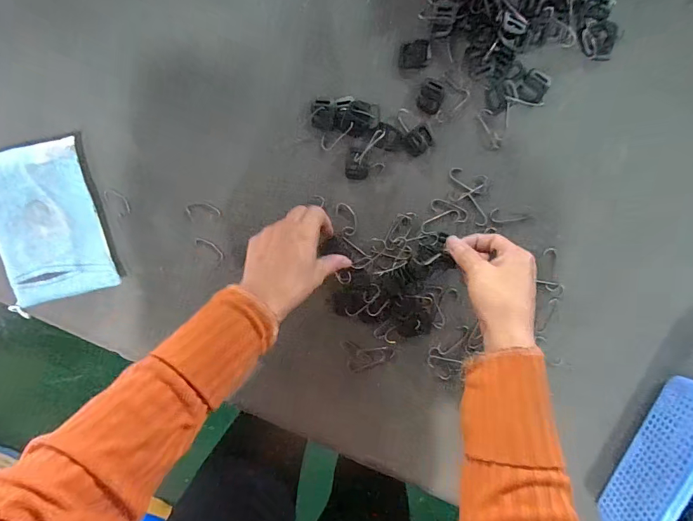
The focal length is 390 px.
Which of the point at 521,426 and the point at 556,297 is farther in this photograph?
the point at 556,297

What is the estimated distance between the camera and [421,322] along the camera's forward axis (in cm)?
43.6

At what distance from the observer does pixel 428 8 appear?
0.389m

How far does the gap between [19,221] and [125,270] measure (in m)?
0.115

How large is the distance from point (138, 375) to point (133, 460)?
2.17 inches

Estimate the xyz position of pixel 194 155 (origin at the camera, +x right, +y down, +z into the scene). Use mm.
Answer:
(-167, -116, 426)

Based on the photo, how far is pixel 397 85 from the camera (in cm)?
40.6

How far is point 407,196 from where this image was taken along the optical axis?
42.2cm

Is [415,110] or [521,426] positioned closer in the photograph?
[521,426]

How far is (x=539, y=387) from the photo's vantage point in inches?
11.16

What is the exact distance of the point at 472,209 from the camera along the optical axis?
1.378ft

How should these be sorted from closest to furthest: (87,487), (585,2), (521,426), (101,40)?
(87,487), (521,426), (585,2), (101,40)

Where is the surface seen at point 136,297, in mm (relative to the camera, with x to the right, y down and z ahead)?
(-242, 43, 446)

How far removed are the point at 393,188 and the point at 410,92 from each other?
10.0 centimetres

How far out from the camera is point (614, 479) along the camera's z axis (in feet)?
1.488

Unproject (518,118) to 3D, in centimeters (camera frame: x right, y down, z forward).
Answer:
(18.0, -14.9, 40.5)

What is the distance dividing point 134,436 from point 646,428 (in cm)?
51.9

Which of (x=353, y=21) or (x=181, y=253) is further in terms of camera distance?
(x=181, y=253)

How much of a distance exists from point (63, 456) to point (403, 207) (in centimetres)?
34.7

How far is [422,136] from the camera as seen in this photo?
1.349ft

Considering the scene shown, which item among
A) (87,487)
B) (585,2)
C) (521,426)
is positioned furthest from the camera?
(585,2)

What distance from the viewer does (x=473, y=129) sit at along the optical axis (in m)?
0.408

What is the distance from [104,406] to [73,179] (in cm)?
27.9
